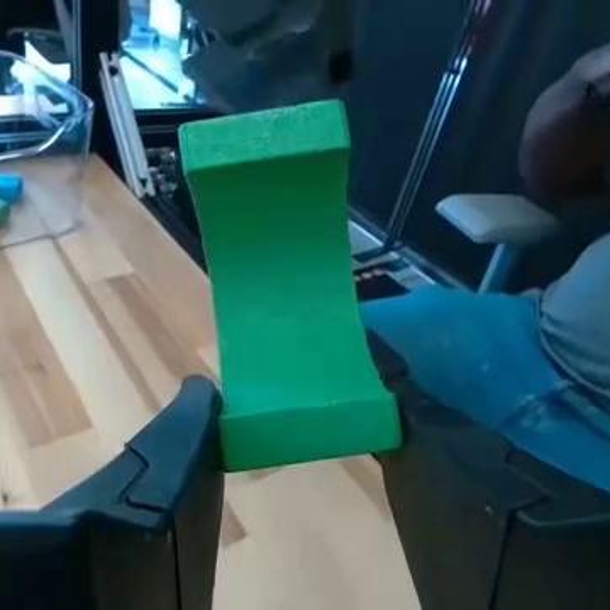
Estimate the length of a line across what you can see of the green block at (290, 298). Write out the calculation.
True size ~ 5.9 cm
Edges: (265, 113), (313, 458)
Apparent size = sqrt((313 - 265)**2 + (458 - 113)**2) = 348 px
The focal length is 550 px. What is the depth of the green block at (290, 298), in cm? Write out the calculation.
Distance from the camera = focal length * true size / apparent size = 550 * 5.9 / 348 = 9.3 cm
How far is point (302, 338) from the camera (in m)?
0.099
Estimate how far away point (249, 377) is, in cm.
9.6
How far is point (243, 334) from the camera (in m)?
0.101
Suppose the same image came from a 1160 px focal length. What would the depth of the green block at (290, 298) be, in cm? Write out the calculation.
Distance from the camera = focal length * true size / apparent size = 1160 * 5.9 / 348 = 19.7 cm
